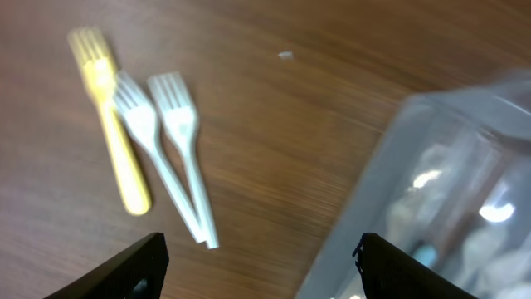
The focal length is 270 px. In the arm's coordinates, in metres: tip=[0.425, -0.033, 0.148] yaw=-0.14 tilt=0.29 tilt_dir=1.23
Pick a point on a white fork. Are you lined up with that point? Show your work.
White fork: at (135, 107)
Spot straight below the gripper: (254, 156)
Gap right in the picture ≈ -0.105 m
Gap up in the picture ≈ 0.045 m
Picture right, in the arm's axes = (cos(yaw), sin(yaw)) = (cos(-0.14), sin(-0.14)) = (0.990, -0.140)
Picture up, in the arm's axes = (-sin(yaw), cos(yaw)) = (0.140, 0.990)
Move = gap right * picture right + gap up * picture up = -0.105 * (0.990, -0.140) + 0.045 * (0.140, 0.990) = (-0.098, 0.059) m
Goal = tip + move = (0.425, -0.033) + (-0.098, 0.059) = (0.327, 0.026) m
Distance to move = sqrt((-0.098)^2 + 0.059^2) = 0.114 m
Lined up (within 0.02 m)? 0.114 >= 0.02, so no
